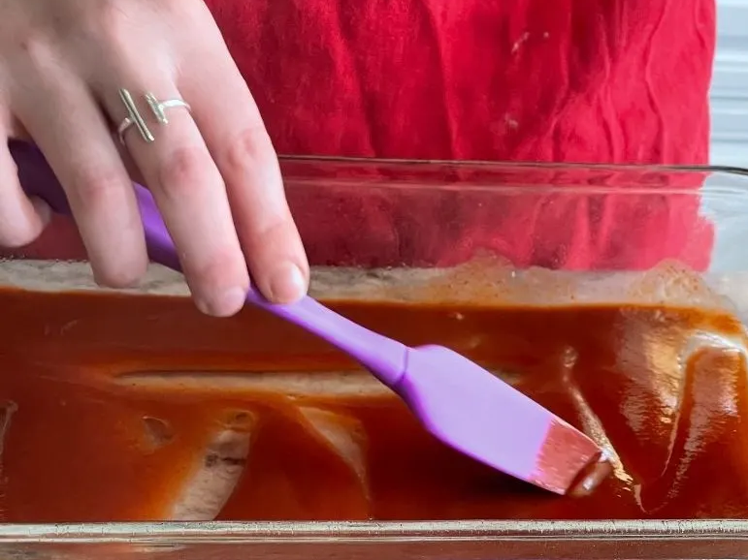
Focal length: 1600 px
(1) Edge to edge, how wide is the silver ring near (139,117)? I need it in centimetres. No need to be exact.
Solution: Something like 2 centimetres.
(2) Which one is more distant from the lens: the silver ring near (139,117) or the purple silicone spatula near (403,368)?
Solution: The purple silicone spatula is the more distant one.
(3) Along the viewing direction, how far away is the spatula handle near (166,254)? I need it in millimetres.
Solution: It's about 424 millimetres away.
